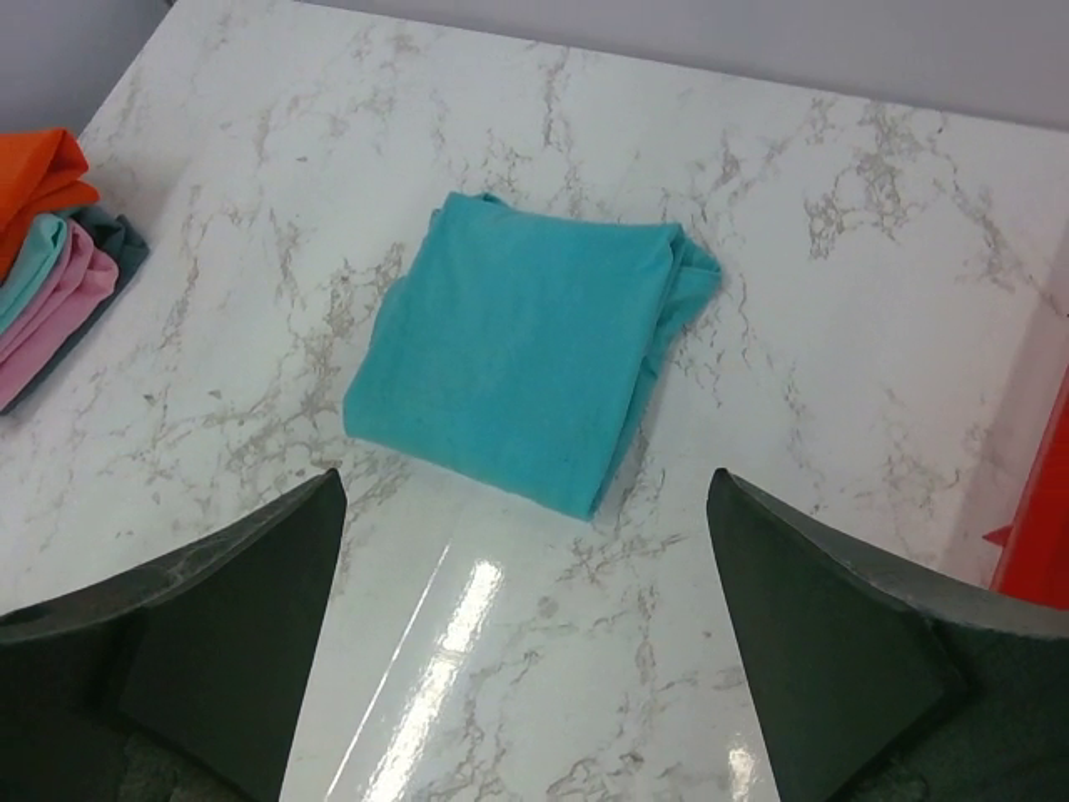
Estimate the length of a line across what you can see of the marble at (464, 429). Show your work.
Actual size ≈ 71.9 cm
Edges: (68, 362), (1003, 522)
Size in the image = √((1003 - 68)² + (522 - 362)²) = 949 px
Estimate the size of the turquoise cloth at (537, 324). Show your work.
Actual size ≈ 18.8 cm
Edges: (477, 478), (578, 223)
Size in the image = √((578 - 477)² + (478 - 223)²) = 274 px
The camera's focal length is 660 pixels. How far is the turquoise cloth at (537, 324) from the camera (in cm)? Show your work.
Depth = focal length · actual size / size in the image = 660 · 18.8 / 274 = 45.3 cm
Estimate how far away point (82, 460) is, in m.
0.538
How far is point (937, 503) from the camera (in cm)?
37.3
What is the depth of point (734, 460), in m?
0.409
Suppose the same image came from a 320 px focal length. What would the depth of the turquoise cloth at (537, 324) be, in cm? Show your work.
Depth = focal length · actual size / size in the image = 320 · 18.8 / 274 = 22.0 cm
